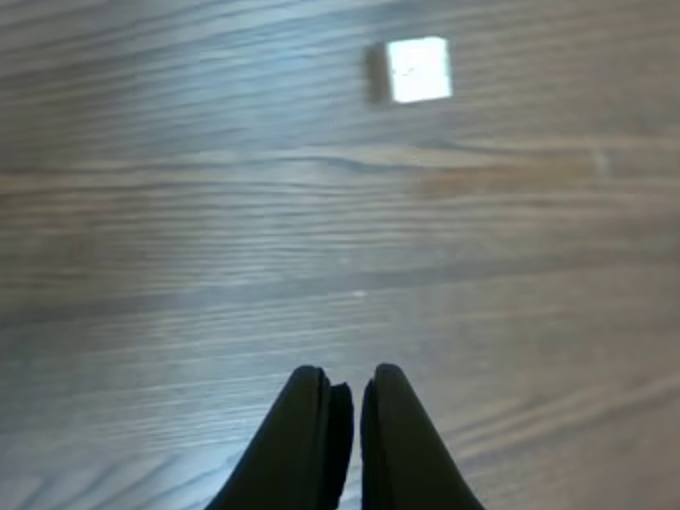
Relative to the gripper, how far over to the left or right is the small cube at x=419, y=77?
=> right 4.5 cm
how much further forward from the jaw tips to the small cube at x=419, y=77
=> roughly 24.9 cm
